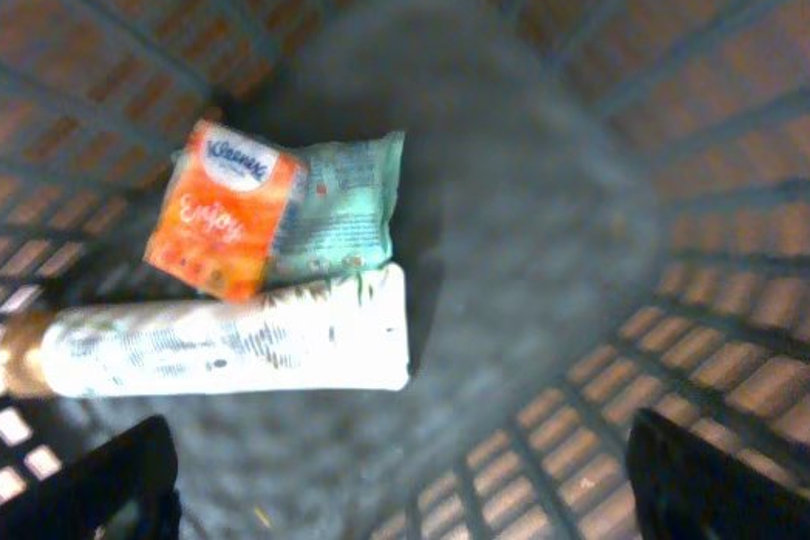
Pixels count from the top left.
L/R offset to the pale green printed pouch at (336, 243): 3.6 centimetres to the left.
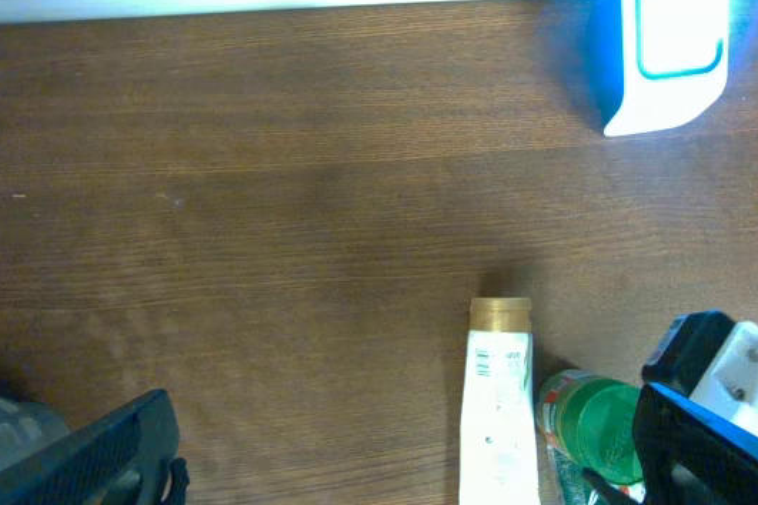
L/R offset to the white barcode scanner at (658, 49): 19.6 centimetres to the right.
